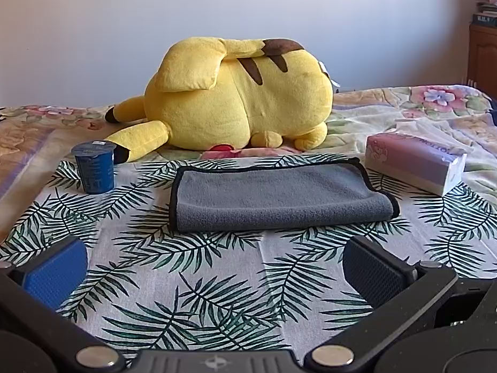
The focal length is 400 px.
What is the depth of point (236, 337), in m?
0.299
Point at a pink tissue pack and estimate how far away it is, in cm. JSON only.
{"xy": [418, 162], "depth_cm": 52.8}
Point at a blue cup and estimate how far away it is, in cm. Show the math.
Position in the image: (95, 168)
Opposite edges: (94, 141), (94, 194)
Size in pixels = 194 - 141 = 53 px
True size ≈ 7.7 cm
Depth = focal length * true size / size in pixels = 400 * 7.7 / 53 = 58.1 cm
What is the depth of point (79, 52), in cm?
166.0
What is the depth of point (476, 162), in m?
0.641
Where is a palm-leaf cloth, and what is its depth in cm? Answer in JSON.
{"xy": [193, 291], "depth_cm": 35.8}
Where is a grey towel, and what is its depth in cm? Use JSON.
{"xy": [281, 200], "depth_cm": 50.3}
